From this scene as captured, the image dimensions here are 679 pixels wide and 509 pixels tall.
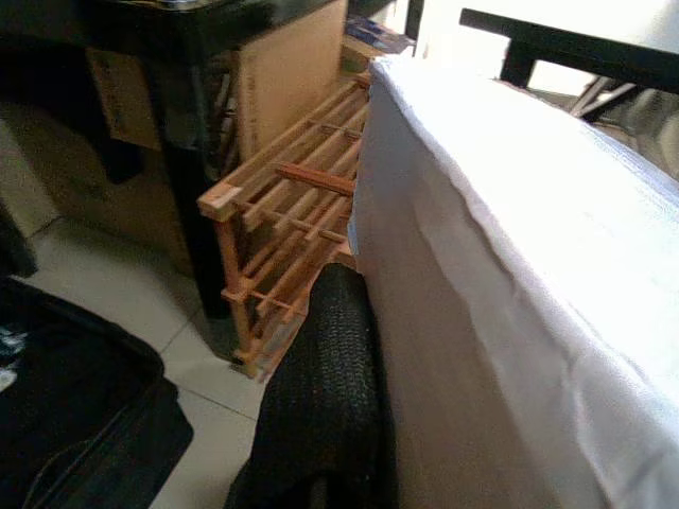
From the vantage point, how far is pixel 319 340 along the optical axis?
2.53 inches

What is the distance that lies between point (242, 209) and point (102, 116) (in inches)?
13.64

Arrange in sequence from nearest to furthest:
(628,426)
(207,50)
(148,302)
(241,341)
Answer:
(628,426)
(207,50)
(241,341)
(148,302)

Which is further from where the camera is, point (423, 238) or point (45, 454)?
point (45, 454)

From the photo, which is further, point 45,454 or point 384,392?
point 45,454

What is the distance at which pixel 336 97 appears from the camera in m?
0.791

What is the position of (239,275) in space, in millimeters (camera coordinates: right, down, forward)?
(-149, 38, 654)

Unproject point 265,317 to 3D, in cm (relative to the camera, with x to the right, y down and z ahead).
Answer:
(-13.3, 12.5, 80.2)

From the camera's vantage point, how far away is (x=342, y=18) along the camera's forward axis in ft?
2.877

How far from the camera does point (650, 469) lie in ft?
0.137

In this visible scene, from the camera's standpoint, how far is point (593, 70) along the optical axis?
35.8 centimetres

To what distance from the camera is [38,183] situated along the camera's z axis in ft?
3.463

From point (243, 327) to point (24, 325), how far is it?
1.311 feet

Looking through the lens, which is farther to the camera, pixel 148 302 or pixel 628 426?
pixel 148 302

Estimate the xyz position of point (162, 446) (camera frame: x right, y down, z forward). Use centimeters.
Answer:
(-27.0, 30.5, 66.5)

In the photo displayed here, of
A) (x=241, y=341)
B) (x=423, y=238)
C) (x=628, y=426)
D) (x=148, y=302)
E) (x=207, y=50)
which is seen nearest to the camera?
(x=628, y=426)

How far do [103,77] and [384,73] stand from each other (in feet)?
2.330

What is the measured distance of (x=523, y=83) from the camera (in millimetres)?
420

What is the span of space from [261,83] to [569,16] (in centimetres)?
41.8

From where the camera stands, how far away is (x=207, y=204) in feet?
1.781

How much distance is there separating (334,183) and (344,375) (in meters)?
0.499

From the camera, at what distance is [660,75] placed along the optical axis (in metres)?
0.323

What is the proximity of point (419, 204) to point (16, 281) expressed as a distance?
0.891m
